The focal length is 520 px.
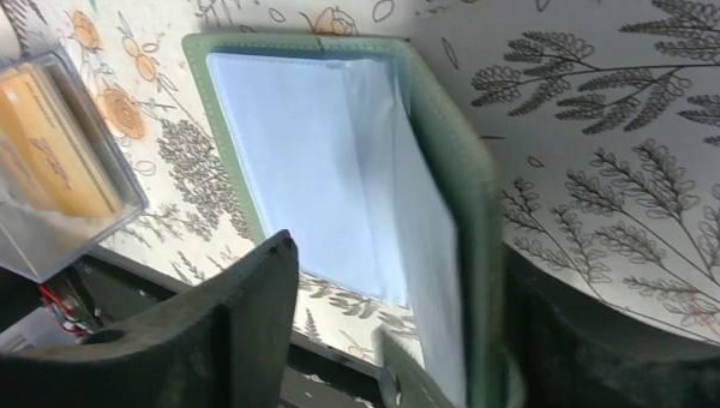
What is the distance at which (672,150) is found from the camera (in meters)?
0.11

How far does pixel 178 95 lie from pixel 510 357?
0.17 meters

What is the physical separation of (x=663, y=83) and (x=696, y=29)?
0.01m

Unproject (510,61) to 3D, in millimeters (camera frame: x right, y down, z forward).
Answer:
(37, -35, 123)

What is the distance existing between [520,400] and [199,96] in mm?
165

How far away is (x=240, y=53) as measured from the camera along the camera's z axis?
6.48 inches

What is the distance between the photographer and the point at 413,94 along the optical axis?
0.14m

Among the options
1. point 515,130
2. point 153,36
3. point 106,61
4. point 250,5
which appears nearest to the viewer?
point 515,130

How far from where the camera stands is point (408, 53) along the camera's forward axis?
5.34 inches

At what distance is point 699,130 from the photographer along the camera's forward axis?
0.11 m

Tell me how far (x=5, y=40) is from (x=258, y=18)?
19.8 cm

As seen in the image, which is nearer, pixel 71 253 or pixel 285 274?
pixel 285 274

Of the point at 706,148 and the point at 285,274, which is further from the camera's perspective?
the point at 285,274

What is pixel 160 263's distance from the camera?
32.9 cm

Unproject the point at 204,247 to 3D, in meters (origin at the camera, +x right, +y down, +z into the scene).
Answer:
(-0.082, 0.023, 0.280)

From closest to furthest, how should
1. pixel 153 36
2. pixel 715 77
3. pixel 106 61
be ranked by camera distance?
pixel 715 77, pixel 153 36, pixel 106 61

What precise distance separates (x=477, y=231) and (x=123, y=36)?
0.18 metres

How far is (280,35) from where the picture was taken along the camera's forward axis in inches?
6.28

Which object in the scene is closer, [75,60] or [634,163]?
[634,163]

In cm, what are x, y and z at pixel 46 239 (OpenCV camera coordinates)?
(-18.0, 2.0, 30.8)

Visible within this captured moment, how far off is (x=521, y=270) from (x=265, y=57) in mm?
100

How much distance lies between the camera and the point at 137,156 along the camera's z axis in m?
0.27

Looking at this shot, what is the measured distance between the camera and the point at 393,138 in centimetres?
14.7
